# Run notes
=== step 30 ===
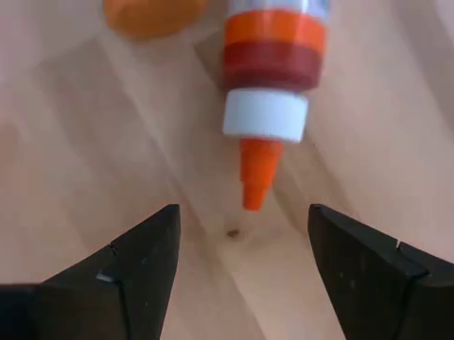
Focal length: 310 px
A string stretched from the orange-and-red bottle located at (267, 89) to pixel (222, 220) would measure 55 millimetres.
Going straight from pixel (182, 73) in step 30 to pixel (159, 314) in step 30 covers 87 millimetres.
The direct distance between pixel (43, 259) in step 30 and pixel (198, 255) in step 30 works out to 61 millimetres.
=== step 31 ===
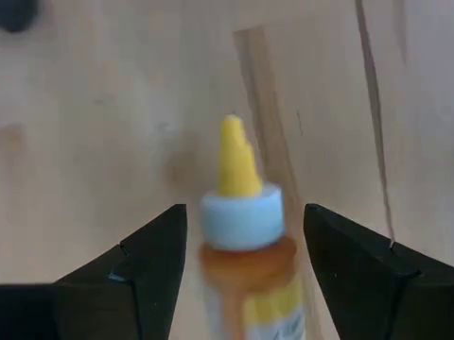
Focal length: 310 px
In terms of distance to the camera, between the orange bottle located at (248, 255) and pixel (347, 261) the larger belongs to the orange bottle located at (248, 255).
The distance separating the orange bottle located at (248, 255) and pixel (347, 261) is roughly 35 millimetres.
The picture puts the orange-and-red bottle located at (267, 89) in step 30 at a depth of 100 millimetres.
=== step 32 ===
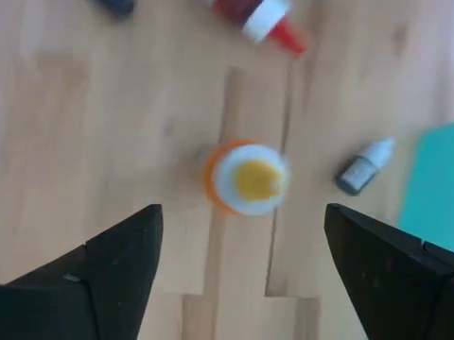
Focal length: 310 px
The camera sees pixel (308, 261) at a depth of 223 millimetres.
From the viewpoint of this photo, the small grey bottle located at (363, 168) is 210 millimetres away.
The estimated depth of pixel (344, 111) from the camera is 225 millimetres.
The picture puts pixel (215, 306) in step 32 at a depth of 213 millimetres.
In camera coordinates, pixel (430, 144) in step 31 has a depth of 118 millimetres.
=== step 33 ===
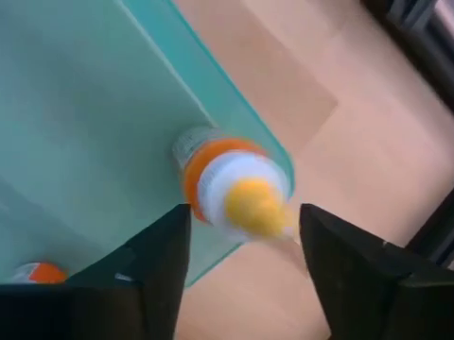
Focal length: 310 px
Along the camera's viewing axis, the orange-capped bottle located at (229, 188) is 97 millimetres out.
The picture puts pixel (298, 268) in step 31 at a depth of 118 millimetres.
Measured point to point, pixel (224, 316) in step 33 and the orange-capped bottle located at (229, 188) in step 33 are 152 millimetres apart.
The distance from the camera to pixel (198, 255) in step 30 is 126 millimetres.
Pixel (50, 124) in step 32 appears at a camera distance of 192 millimetres.
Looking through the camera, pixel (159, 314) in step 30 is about 80 millimetres away.
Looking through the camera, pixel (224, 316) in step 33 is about 213 millimetres away.
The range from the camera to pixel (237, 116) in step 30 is 104 millimetres.
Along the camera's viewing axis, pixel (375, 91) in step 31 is 115 millimetres out.
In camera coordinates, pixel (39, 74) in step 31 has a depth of 116 millimetres.
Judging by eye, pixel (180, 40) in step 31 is 112 millimetres from the camera.
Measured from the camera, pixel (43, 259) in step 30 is 120 millimetres away.
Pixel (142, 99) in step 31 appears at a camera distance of 117 millimetres.
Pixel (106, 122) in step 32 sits 198 millimetres from the camera.
